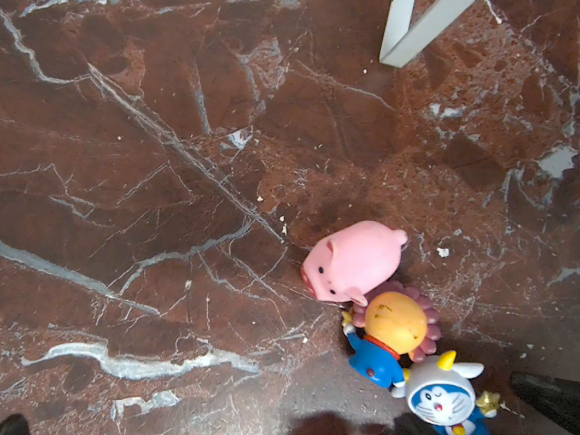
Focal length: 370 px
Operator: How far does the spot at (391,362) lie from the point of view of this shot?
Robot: Roughly 188 millimeters
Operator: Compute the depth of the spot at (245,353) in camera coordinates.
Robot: Roughly 195 millimeters
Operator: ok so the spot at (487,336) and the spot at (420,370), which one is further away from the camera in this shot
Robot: The spot at (487,336)
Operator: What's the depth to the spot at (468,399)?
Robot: Roughly 189 millimeters
